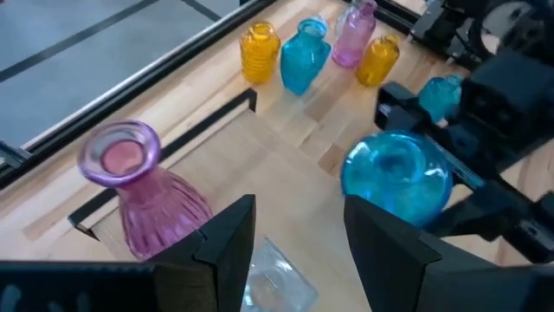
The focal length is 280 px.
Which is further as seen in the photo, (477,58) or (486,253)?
(477,58)

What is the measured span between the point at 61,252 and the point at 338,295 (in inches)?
13.91

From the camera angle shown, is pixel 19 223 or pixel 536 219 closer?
pixel 536 219

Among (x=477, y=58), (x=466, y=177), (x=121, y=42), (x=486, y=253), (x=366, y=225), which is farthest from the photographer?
(x=121, y=42)

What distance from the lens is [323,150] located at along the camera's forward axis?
1.609ft

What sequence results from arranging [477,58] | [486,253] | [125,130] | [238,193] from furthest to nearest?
[477,58], [486,253], [238,193], [125,130]

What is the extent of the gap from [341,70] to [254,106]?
0.35 metres

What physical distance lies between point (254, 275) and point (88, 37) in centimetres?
206.2

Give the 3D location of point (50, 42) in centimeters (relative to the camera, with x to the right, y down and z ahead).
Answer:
(-133.9, -68.2, 162.9)

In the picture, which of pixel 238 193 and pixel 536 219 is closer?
pixel 536 219

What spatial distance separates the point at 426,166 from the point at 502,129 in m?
0.07

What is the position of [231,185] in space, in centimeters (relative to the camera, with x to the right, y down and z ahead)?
(-4.7, 2.7, 27.9)

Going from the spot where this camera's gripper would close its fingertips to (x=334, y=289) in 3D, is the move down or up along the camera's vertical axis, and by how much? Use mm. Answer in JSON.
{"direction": "down", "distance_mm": 96}

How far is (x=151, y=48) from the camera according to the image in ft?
5.64

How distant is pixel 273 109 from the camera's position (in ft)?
1.71

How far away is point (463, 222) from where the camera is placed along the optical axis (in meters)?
0.20

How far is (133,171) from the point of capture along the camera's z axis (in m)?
0.13

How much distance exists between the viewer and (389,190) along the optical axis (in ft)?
0.61

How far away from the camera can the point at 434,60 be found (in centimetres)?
65.8

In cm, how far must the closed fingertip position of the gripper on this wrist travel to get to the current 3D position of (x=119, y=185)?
8.3

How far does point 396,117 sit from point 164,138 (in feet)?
1.18

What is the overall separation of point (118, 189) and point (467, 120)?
0.827ft

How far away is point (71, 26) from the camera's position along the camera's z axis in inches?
67.52

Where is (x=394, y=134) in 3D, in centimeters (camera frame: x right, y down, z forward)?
(8.0, -1.6, 19.5)

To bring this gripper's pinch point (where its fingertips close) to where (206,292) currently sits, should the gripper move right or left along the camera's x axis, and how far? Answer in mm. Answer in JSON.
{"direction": "left", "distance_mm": 23}

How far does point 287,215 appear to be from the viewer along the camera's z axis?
0.27 meters

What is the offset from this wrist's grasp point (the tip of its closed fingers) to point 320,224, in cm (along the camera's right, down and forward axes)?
(3.1, 4.5, 16.3)
